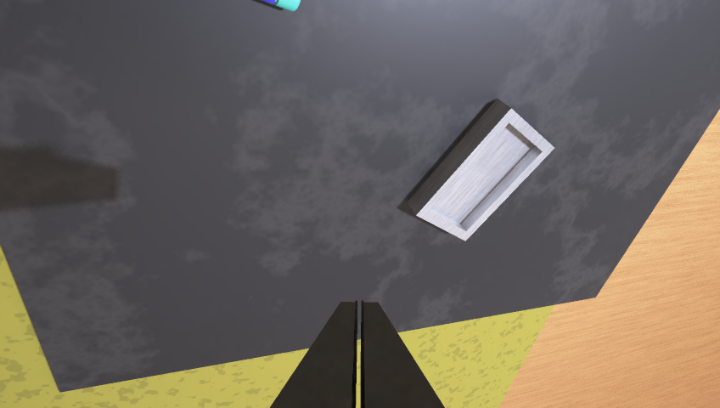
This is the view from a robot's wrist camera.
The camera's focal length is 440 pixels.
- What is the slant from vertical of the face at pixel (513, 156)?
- roughly 90°
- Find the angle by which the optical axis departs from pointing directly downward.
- roughly 41°
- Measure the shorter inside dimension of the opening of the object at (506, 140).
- roughly 4.1cm
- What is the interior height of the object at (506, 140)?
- roughly 0.8cm
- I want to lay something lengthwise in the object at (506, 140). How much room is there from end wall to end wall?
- roughly 7.4cm
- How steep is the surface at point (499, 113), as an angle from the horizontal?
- roughly 89°
